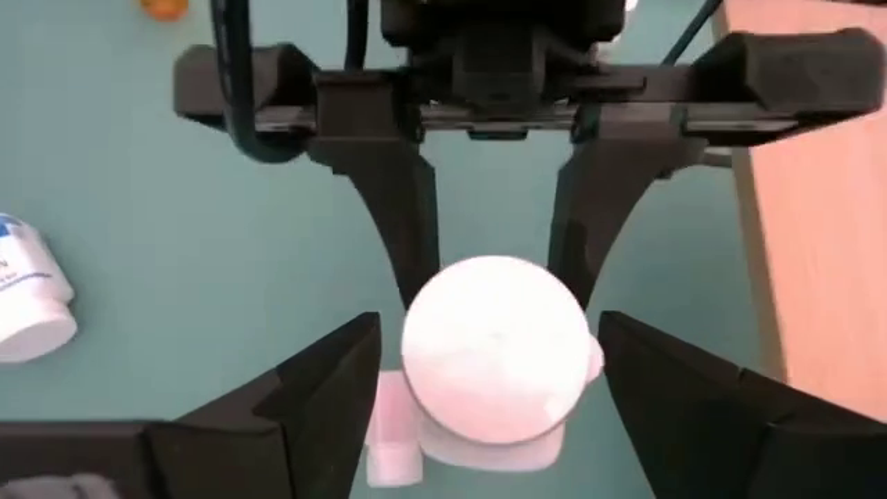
**Question:** how far sideways is the small white bottle located at (38,325) from the tool tip
A. right 248 mm B. left 248 mm
**Answer:** B. left 248 mm

**Question:** how far ahead of the gripper tips is the small white bottle located at (38,325) along its axis
A. 31 mm B. 64 mm C. 131 mm
**Answer:** C. 131 mm

